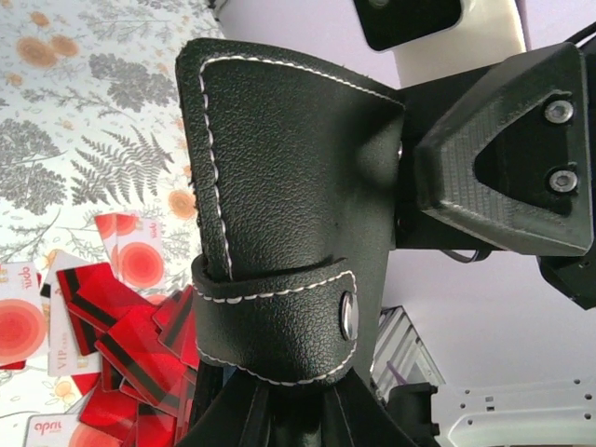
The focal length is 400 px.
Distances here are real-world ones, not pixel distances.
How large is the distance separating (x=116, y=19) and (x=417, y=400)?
0.66 meters

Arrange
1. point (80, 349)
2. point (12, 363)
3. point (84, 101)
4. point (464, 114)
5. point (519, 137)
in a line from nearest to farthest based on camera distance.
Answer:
point (464, 114), point (519, 137), point (12, 363), point (80, 349), point (84, 101)

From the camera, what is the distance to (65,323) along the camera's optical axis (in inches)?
14.39

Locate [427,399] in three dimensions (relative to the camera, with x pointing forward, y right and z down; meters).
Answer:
(0.487, 0.156, 0.212)

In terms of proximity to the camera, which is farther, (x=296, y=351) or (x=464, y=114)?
(x=464, y=114)

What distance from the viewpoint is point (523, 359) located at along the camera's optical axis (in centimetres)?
73.4

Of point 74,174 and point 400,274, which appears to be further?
point 400,274

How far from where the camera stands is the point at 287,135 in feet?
0.24

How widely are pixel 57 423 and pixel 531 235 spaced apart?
14.98 inches

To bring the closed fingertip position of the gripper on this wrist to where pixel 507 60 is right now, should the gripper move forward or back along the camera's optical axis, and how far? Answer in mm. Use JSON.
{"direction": "forward", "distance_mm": 28}

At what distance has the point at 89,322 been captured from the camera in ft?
1.24

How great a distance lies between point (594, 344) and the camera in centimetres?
66.5

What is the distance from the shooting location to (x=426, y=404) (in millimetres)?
484

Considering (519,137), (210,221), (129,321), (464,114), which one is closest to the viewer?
(210,221)

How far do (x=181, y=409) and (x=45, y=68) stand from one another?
40.8cm

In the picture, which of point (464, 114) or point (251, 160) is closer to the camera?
point (251, 160)

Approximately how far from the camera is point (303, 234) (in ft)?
0.24

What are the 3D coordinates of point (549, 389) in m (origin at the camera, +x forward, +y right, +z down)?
(0.414, 0.258, 0.170)

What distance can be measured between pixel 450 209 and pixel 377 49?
4.35 inches

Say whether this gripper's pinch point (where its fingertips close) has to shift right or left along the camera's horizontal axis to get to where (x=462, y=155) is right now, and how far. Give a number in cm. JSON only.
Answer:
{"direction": "right", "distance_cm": 3.7}

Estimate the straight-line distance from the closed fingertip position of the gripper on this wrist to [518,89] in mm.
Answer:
91

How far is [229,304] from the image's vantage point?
72mm

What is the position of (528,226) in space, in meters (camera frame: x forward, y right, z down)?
(0.110, 0.062, 0.001)

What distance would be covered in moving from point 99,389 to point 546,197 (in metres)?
0.38

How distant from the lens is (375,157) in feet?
0.33

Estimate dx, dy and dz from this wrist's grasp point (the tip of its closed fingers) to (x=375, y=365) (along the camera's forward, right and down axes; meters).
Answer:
(0.589, 0.131, 0.206)

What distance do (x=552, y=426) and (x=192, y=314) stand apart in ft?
1.26
